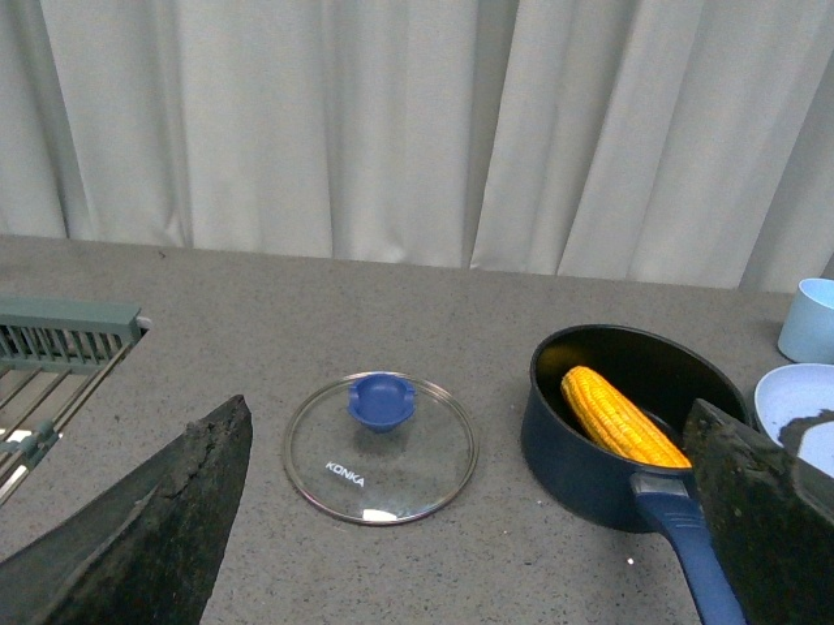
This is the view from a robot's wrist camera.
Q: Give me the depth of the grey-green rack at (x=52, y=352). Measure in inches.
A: I'd say 24.7 inches.
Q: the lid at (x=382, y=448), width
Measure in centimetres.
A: Maybe 16.9 centimetres.
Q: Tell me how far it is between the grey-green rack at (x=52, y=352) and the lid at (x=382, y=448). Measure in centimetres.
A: Somewhere around 45.4 centimetres.
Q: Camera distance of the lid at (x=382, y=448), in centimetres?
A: The depth is 45.6 centimetres.
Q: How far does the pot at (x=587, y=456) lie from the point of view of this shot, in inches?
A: Maybe 14.7 inches.
